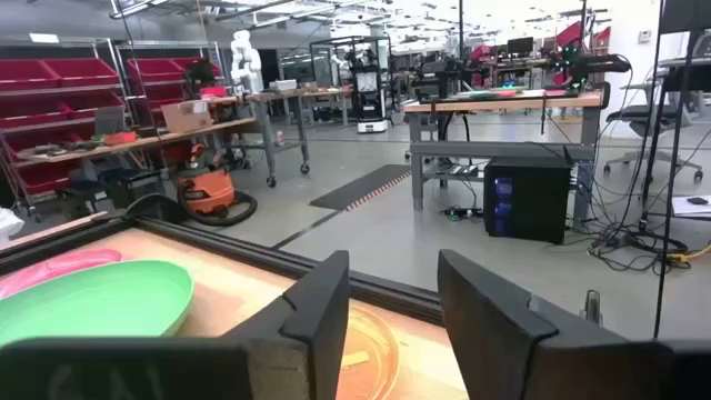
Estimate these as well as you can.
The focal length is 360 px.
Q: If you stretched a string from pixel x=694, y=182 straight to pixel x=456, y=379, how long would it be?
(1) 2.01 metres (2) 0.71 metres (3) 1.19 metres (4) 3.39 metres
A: (4) 3.39 metres
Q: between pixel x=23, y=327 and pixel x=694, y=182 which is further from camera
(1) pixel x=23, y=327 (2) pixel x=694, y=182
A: (2) pixel x=694, y=182
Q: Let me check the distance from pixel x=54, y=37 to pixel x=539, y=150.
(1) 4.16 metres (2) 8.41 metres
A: (1) 4.16 metres
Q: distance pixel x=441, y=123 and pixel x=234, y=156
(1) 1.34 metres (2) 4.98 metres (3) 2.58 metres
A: (3) 2.58 metres
